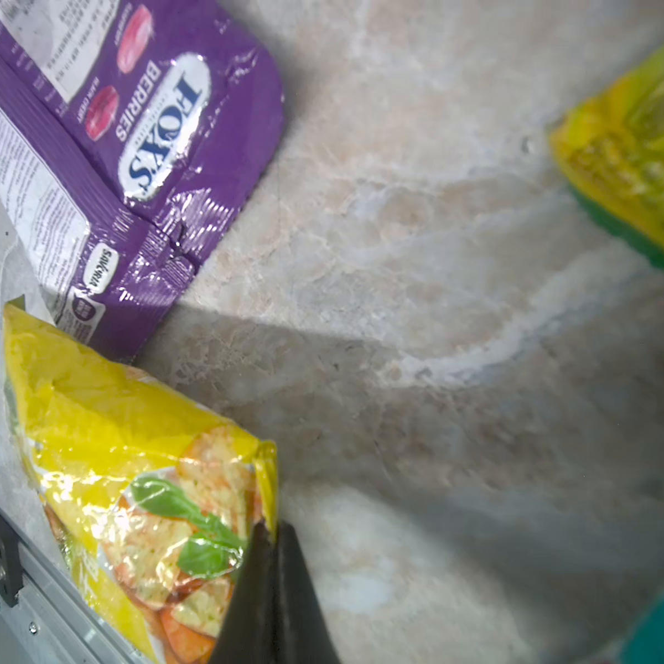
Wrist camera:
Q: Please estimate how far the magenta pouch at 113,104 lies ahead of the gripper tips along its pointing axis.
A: 2.9 in.
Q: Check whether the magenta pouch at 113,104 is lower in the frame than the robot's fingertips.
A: No.
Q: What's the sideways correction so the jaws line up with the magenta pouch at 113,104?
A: Left by 2.1 in.
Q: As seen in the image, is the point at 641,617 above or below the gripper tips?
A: Below.
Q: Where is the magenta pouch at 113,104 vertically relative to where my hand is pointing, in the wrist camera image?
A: Up by 3.8 in.
